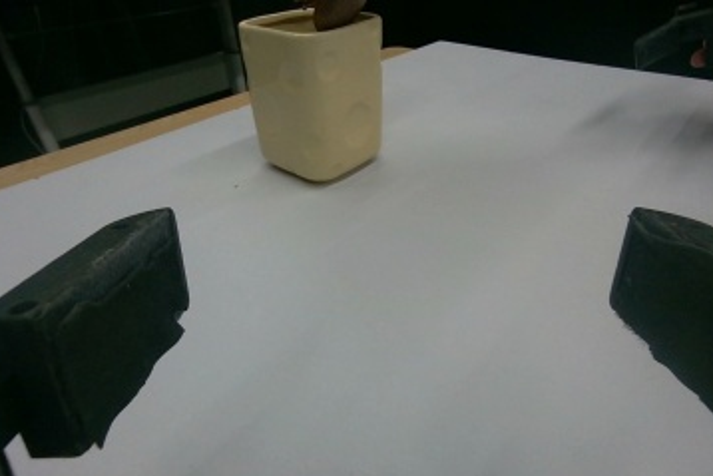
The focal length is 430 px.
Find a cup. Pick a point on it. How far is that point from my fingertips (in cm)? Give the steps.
Where the fingertips would meet: pixel (387, 220), depth ~ 10.8 cm
Cup: pixel (313, 94), depth ~ 28.9 cm
Ahead = object depth - fingertip depth = 28.9 - 10.8 = 18.1 cm
Right of the fingertips ~ -4.2 cm
Down from the fingertips ~ -9.2 cm
Distance = sqrt(ahead**2 + right**2 + down**2) = sqrt(18.1**2 + (-4.2)**2 + (-9.2)**2) = 20.7 cm
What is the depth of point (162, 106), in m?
1.714
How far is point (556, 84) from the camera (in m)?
0.528
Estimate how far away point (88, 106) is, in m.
1.511
